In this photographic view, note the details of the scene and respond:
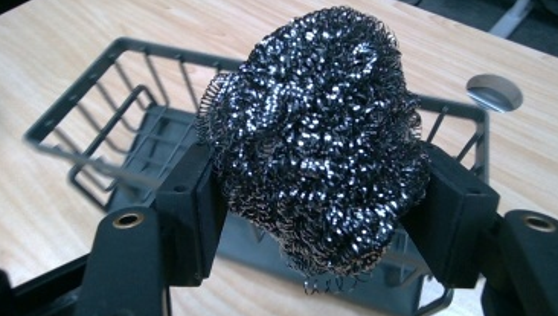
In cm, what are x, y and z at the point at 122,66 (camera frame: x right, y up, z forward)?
(-17.1, 10.0, 36.2)

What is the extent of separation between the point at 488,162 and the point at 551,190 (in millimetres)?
152

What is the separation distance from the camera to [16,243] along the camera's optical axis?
0.255 metres

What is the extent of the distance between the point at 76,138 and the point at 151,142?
0.344 feet

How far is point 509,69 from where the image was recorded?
324mm

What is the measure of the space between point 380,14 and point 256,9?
15.0 centimetres

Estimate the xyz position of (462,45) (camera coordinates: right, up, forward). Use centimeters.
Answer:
(19.8, 12.1, 34.8)

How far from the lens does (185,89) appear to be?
33.6 centimetres

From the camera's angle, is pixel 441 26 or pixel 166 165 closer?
pixel 166 165

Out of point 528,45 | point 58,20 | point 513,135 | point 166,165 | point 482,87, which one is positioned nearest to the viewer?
point 166,165

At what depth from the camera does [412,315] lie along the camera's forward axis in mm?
198

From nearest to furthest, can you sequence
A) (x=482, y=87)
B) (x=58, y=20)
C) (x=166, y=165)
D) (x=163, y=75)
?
1. (x=166, y=165)
2. (x=482, y=87)
3. (x=163, y=75)
4. (x=58, y=20)

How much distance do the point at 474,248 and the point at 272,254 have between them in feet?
0.552

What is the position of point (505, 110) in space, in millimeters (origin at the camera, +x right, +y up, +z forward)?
(207, 43, 297)

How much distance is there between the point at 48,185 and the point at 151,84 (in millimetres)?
132

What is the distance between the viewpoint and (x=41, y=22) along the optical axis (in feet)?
1.376

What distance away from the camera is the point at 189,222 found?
71 mm

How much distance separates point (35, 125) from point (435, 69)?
335 millimetres

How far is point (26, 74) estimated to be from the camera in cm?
36.6

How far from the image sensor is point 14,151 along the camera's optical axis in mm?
306

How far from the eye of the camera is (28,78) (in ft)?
1.186

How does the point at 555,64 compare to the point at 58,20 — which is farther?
the point at 58,20

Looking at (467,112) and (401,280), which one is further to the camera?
(401,280)
